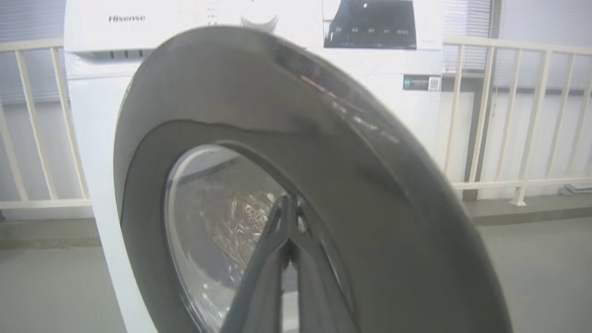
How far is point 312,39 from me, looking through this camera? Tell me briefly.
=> Depth: 33.0cm.
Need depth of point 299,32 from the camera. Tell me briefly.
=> Estimated at 32.8cm.
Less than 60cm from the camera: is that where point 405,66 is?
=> Yep.
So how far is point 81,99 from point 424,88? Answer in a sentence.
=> It comes to 51.2cm.
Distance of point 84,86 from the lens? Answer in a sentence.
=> I'd say 30.7cm.
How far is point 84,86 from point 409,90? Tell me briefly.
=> Roughly 47.9cm in a straight line.
